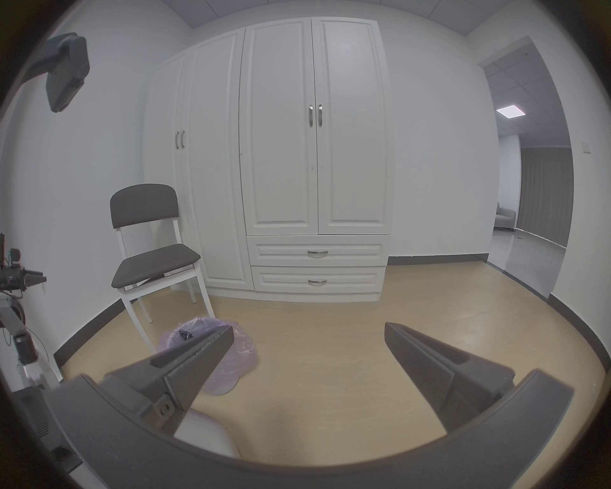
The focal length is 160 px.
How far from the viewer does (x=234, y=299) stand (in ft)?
3.433

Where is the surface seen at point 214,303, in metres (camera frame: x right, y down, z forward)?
(-0.618, 0.396, 0.995)

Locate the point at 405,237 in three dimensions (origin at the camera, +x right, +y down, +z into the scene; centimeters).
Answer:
(92.0, -6.7, 137.3)

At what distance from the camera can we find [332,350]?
670mm

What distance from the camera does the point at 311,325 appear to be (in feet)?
2.738

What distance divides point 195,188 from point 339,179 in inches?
31.96

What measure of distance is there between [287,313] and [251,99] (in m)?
1.205

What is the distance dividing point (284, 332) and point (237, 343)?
0.329 m

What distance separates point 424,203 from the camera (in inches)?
49.52

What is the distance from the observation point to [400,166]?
1177mm

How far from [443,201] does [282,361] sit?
5.766 feet

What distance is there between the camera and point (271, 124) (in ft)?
2.307

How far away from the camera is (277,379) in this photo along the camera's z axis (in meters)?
0.534

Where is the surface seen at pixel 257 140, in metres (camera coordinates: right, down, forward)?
(-0.245, -0.527, 0.734)

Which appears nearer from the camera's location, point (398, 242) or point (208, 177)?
point (208, 177)

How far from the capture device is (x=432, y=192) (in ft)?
3.987

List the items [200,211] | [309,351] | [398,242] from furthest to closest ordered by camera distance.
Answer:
[398,242] → [200,211] → [309,351]

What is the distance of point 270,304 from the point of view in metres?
1.018

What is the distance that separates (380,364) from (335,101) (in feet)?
4.012

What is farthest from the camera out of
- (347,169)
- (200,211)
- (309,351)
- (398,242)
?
(398,242)

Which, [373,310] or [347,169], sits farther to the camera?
[373,310]

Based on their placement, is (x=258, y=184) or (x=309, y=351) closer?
(x=309, y=351)

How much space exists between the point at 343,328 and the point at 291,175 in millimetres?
829
